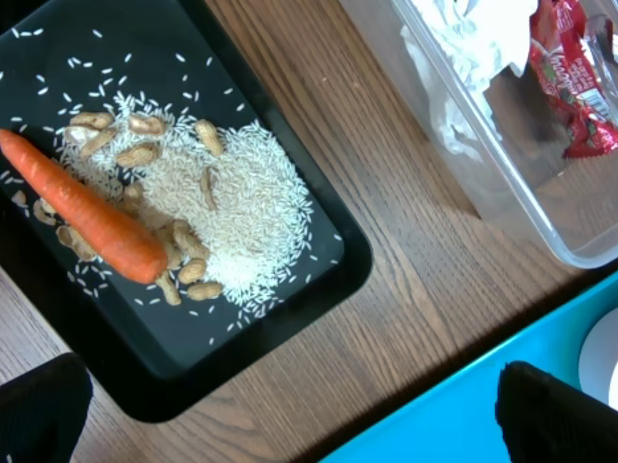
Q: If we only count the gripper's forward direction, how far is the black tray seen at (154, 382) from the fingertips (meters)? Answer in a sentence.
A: The forward offset of the black tray seen at (154, 382) from the gripper's fingertips along the approach axis is 0.153 m.
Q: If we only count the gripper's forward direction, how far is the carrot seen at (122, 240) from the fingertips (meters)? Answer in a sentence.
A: The forward offset of the carrot from the gripper's fingertips along the approach axis is 0.161 m.
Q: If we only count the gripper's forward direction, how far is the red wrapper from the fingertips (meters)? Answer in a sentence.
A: The forward offset of the red wrapper from the gripper's fingertips along the approach axis is 0.200 m.
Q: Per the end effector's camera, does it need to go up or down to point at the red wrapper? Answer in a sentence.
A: To face the red wrapper head-on, the arm should shift in its camera frame up.
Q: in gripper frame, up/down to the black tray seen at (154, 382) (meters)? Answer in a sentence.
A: The up/down offset of the black tray seen at (154, 382) from the tool axis, in the gripper frame, is 0.162 m down.
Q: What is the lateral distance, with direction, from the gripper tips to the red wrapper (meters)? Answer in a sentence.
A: The arm's lateral step to align the jaws with the red wrapper is 0.157 m right.
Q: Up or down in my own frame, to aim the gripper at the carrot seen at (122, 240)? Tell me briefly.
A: Move down.
